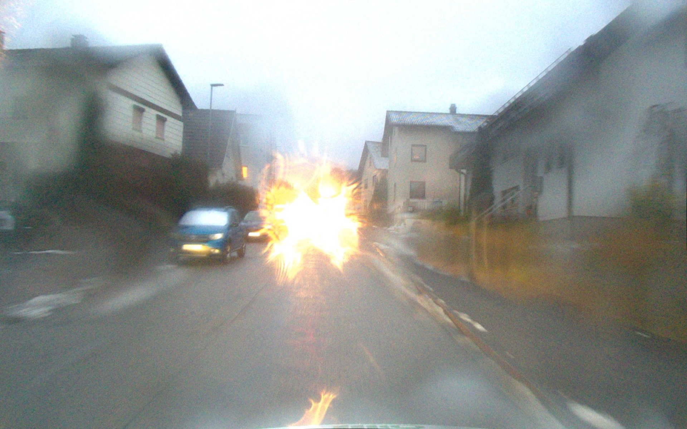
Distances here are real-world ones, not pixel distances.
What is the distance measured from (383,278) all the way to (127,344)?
7.47 meters

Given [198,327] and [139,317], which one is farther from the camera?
[139,317]

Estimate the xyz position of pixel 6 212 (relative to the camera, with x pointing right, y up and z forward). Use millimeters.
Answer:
(-7920, -24, 13380)

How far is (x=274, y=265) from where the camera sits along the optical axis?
16045mm

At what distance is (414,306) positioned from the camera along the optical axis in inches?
378

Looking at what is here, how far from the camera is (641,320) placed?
24.5ft

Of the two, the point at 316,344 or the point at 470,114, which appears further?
the point at 470,114

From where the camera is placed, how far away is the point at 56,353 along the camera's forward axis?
619 cm

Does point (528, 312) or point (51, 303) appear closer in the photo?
point (528, 312)

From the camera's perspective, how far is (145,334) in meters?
7.20

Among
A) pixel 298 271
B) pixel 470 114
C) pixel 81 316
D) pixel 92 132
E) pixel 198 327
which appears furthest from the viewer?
pixel 470 114

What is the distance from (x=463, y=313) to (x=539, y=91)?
29.6ft

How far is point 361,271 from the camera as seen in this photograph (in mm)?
14977

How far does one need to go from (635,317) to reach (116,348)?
21.4 ft

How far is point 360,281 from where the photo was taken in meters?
12.6

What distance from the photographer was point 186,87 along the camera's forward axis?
31.7 metres

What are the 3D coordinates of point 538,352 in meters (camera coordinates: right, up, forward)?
(2.00, -1.42, 6.09)

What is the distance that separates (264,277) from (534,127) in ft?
31.0

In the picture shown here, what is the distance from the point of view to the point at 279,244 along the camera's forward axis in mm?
25390

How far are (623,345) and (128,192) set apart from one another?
24.9 meters

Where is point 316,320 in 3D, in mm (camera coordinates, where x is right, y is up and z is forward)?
(-467, -1476, 8152)

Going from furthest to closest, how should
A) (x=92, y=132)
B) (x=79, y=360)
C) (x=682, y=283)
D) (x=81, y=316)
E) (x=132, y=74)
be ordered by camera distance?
(x=132, y=74)
(x=92, y=132)
(x=81, y=316)
(x=682, y=283)
(x=79, y=360)

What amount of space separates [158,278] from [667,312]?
975 cm
